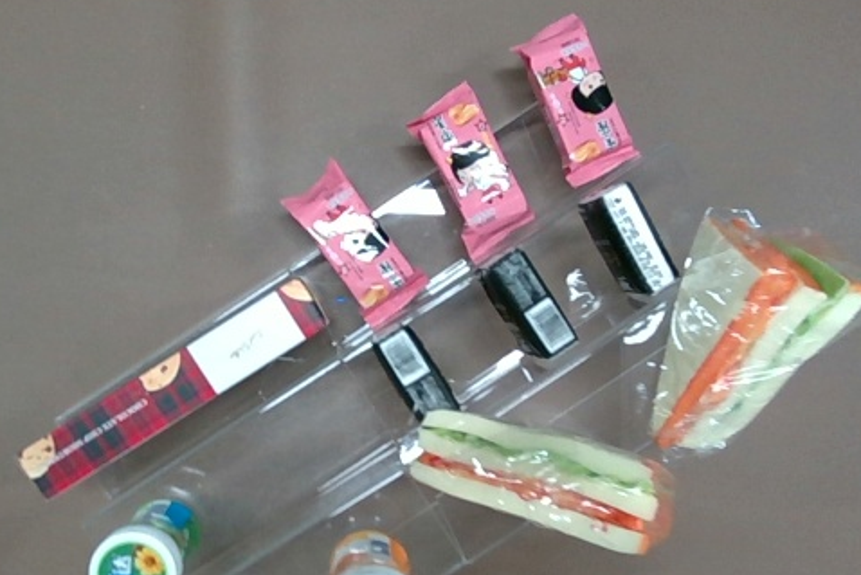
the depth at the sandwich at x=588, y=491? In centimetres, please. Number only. 37.4
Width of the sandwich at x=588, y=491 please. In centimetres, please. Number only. 5.2
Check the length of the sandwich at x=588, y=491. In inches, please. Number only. 6.2
